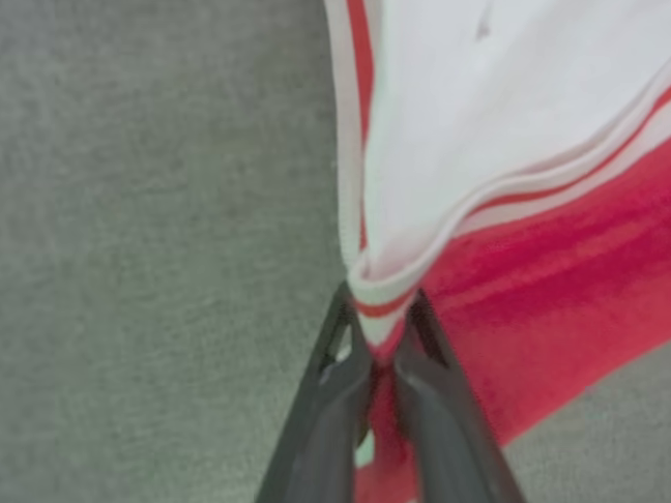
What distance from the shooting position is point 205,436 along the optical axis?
0.129m

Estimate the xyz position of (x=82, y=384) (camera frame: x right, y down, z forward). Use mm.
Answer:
(-58, 30, 123)

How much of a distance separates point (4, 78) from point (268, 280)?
2.74 inches

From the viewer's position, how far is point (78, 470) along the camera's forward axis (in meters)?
0.129

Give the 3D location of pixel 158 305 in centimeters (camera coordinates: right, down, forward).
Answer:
(-4.0, 1.2, 11.9)

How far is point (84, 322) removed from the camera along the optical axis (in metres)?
0.119

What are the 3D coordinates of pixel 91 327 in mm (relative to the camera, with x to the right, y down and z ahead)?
(-54, 17, 120)

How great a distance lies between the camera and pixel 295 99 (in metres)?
0.109

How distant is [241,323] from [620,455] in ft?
0.343

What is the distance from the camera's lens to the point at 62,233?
0.114 meters

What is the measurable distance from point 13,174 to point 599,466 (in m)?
0.157

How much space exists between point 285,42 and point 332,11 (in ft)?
0.040

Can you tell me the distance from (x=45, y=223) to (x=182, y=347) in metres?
0.040

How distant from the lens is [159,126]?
110mm

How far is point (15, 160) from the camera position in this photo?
11.1cm

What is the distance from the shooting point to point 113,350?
0.121 m

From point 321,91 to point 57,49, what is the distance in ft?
0.181

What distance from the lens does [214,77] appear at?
108 millimetres
